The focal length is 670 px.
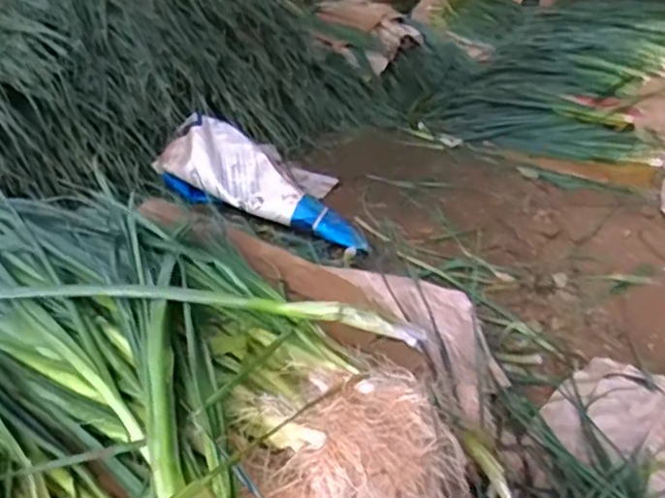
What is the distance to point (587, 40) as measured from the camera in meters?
2.67

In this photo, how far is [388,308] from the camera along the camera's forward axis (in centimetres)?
116.5

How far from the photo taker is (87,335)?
0.60 metres

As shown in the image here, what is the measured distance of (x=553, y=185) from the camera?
223.5cm

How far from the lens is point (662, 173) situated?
2381 millimetres

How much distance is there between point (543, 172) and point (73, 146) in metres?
1.53

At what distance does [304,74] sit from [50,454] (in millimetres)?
1878

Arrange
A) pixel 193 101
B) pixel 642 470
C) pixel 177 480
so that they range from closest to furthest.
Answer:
pixel 177 480, pixel 642 470, pixel 193 101

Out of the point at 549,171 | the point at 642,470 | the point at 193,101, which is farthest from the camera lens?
the point at 549,171

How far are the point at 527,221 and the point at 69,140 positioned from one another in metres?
1.24

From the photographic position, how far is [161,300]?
610 mm

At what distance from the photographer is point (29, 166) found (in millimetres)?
1426

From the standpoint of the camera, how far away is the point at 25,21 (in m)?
1.46

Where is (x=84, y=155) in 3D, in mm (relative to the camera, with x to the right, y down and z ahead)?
(-589, -222, 1603)

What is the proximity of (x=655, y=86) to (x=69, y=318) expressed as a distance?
2466 mm

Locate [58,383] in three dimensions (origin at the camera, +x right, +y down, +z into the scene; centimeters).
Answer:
(-23.8, 11.7, 58.6)

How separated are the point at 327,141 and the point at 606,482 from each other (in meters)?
1.49

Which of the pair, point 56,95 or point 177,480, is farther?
point 56,95

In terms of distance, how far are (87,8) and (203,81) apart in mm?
355

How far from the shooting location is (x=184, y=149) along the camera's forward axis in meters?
1.69

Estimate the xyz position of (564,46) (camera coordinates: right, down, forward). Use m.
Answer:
(0.903, -0.786, 2.622)

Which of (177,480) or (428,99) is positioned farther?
(428,99)

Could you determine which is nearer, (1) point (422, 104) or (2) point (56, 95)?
(2) point (56, 95)
